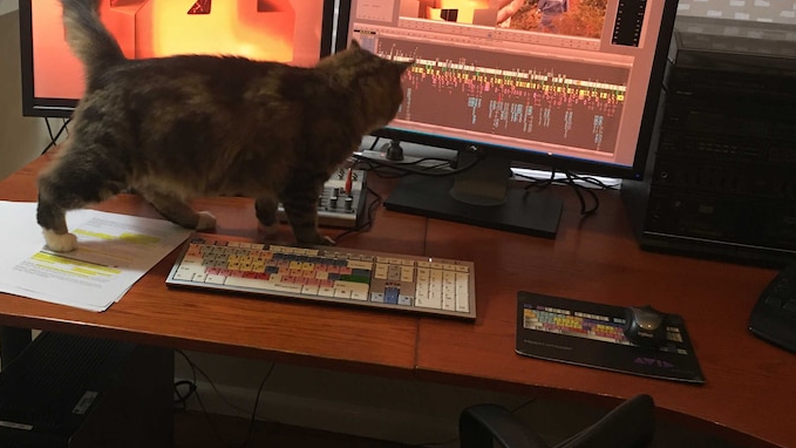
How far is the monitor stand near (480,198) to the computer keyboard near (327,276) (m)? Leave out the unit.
0.39

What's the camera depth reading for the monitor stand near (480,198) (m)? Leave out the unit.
1.92

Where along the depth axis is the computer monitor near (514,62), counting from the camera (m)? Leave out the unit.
1.82

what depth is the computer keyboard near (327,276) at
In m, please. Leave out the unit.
1.64

